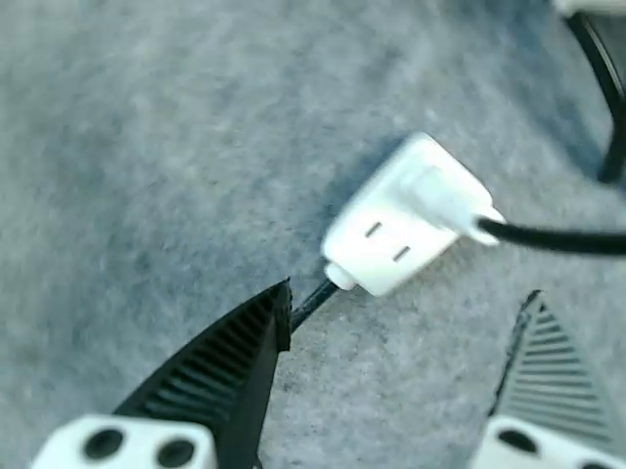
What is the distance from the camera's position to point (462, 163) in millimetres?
155

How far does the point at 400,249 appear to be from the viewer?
0.551 feet

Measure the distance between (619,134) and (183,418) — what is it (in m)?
0.148

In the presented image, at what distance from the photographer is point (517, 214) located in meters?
0.158

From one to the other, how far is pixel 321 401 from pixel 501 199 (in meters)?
0.129

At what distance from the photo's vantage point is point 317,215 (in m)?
0.178

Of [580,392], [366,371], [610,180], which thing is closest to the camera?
[580,392]

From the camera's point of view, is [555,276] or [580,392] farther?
[555,276]

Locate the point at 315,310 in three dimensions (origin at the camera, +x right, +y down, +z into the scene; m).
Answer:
(0.001, 0.033, 0.197)

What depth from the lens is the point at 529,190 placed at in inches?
6.04

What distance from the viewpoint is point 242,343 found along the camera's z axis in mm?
105

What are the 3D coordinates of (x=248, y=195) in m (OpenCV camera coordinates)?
(-0.026, -0.017, 0.181)

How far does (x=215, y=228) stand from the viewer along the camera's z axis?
0.628 ft

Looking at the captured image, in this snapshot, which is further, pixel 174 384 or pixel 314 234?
pixel 314 234

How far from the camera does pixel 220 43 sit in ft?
0.523

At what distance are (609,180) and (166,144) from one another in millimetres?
162

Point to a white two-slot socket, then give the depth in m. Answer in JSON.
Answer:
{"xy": [406, 215], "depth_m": 0.162}

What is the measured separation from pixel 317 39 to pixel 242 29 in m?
0.027
